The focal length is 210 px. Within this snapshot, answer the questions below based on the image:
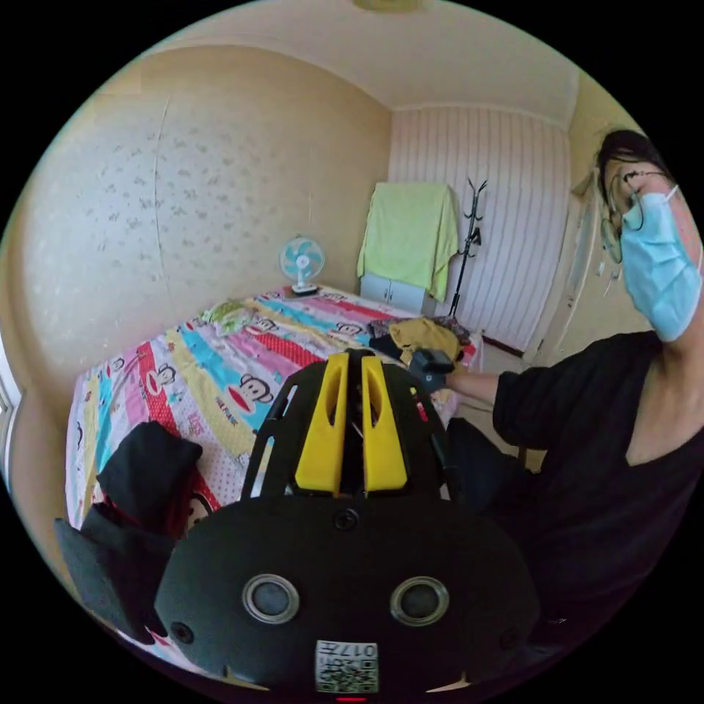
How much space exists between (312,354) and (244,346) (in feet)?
1.251

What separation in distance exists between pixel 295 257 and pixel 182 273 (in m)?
0.843

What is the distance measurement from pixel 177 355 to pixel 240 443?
2.443ft

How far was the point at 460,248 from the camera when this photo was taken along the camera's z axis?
1.929m

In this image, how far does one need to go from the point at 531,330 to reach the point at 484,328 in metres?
0.599

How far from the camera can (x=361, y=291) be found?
2.470 m

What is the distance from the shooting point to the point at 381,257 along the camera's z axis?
2201 mm

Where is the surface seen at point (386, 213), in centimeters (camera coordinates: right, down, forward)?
(35.6, -166.0, 200.9)

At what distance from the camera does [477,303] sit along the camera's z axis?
2.201 metres

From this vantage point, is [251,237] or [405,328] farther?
[251,237]

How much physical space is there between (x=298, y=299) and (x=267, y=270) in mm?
416

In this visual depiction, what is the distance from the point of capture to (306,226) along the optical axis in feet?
5.444

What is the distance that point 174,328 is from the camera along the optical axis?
43.30 inches

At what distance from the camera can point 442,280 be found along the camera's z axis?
6.703 feet

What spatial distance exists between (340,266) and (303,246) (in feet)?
2.671

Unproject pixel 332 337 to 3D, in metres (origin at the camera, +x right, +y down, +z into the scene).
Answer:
(-0.121, -0.109, 1.073)

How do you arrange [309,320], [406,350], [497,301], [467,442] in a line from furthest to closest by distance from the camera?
[497,301] → [309,320] → [406,350] → [467,442]

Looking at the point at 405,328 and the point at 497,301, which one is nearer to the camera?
the point at 405,328

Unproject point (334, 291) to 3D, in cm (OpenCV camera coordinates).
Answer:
(-18.1, -56.0, 167.2)

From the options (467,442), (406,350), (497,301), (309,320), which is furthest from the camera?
(497,301)

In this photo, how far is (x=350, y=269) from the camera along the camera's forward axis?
2.300 meters

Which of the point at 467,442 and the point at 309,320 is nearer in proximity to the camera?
the point at 467,442

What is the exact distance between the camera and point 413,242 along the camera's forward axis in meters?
1.957
